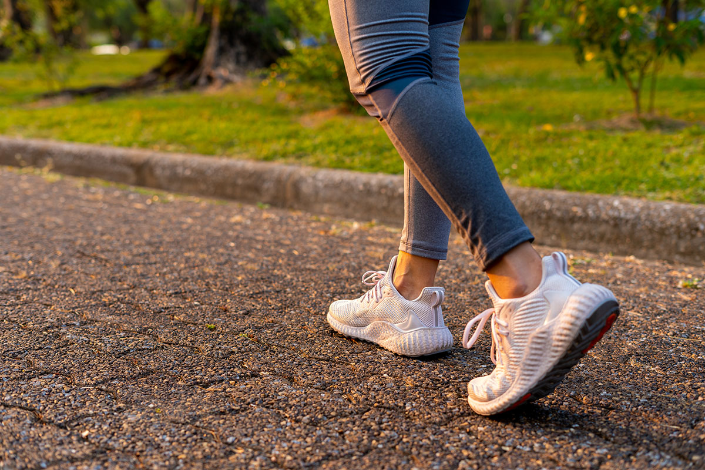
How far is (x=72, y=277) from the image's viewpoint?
2328 millimetres

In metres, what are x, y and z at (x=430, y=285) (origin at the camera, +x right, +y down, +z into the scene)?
(0.22, 0.14, 1.69)

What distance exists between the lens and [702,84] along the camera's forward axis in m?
6.62

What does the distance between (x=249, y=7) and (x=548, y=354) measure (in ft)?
26.1

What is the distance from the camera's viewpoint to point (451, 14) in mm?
1585

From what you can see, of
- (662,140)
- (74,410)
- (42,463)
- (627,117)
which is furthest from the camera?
(627,117)

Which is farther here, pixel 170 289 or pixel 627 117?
pixel 627 117

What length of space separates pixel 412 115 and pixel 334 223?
7.20 ft

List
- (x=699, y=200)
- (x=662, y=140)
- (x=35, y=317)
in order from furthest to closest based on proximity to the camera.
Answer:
(x=662, y=140), (x=699, y=200), (x=35, y=317)

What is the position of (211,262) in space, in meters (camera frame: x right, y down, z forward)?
(-0.60, 0.12, 2.59)

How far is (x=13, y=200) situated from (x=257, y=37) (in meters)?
5.27

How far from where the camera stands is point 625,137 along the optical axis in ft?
13.4

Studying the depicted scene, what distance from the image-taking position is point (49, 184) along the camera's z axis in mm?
4348

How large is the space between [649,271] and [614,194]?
618mm

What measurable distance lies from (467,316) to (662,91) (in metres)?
5.27

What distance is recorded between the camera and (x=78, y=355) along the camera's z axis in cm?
163

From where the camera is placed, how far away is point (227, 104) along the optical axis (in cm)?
665

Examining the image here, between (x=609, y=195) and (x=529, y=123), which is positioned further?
(x=529, y=123)

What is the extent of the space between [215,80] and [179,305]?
21.9 ft

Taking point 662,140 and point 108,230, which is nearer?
point 108,230

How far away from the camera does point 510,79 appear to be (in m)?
8.12

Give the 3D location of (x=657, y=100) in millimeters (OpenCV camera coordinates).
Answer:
(2786, -1225, 5594)

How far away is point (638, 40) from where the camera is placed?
4453 millimetres
